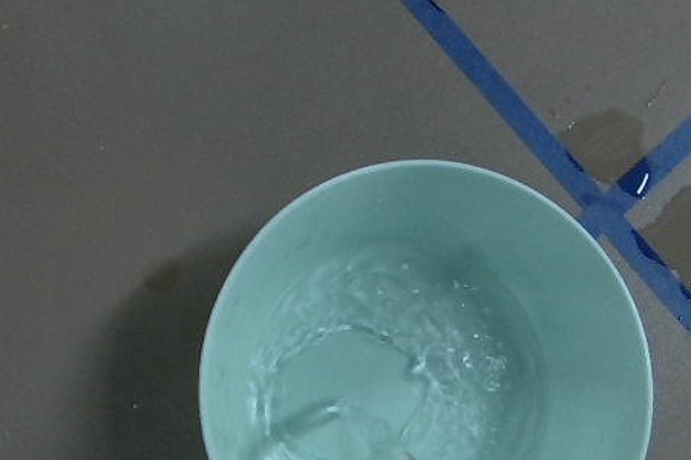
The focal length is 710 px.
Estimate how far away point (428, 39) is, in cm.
24.8
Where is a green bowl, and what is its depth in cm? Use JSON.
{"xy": [423, 328], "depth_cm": 22.9}
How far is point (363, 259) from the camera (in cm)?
22.3
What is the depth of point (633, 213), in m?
0.247
